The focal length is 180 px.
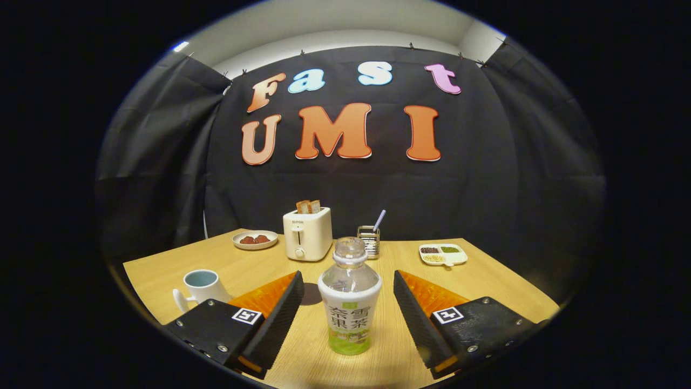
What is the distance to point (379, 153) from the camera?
0.66m

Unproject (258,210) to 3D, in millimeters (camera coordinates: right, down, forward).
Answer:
(-460, 52, 808)

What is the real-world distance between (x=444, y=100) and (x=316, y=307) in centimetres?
95.6

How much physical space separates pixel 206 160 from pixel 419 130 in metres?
1.28

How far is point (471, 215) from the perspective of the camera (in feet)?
2.02

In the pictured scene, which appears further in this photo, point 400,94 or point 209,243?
point 400,94

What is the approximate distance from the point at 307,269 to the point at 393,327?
0.28 meters

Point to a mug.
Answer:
(201,289)

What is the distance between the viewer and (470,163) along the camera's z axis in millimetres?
600

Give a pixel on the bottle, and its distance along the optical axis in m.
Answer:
[350,302], 0.134 m

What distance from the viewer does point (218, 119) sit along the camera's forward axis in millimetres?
884

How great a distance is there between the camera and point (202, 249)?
0.45m

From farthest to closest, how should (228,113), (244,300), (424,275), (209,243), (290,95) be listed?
(228,113), (290,95), (209,243), (424,275), (244,300)

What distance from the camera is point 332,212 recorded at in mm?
715

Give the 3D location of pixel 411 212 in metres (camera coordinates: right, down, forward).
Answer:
(0.242, 0.047, 0.662)

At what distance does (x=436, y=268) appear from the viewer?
395 millimetres

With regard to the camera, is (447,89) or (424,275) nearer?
(424,275)

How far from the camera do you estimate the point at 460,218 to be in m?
0.63

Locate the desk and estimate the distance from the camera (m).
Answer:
[486, 281], 0.280 m

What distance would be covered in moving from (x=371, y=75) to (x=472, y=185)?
0.75 m
